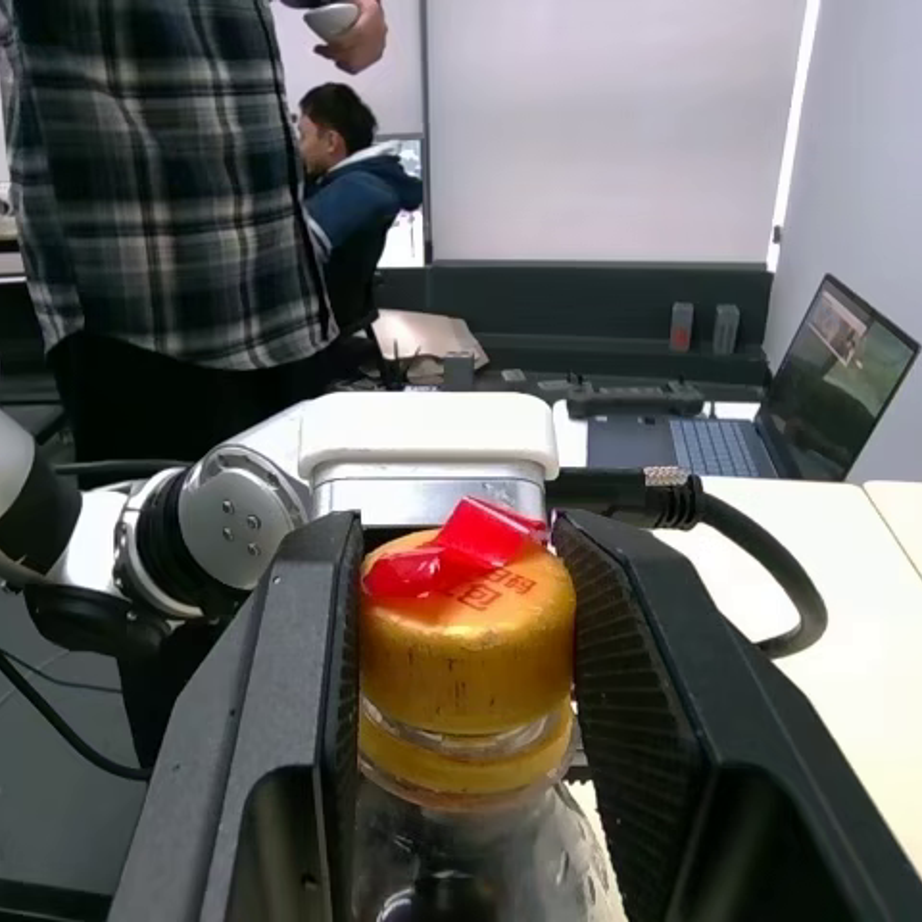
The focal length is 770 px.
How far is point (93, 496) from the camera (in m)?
0.339
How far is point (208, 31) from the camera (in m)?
0.725
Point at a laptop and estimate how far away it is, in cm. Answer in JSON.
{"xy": [832, 377], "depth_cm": 90.7}
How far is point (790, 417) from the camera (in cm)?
95.7
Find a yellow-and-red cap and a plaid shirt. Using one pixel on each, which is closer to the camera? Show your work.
Yellow-and-red cap: at (465, 598), depth ~ 8.9 cm
Plaid shirt: at (191, 173), depth ~ 75.6 cm
Comparison: 8.9 < 75.6
Closer to the camera: yellow-and-red cap
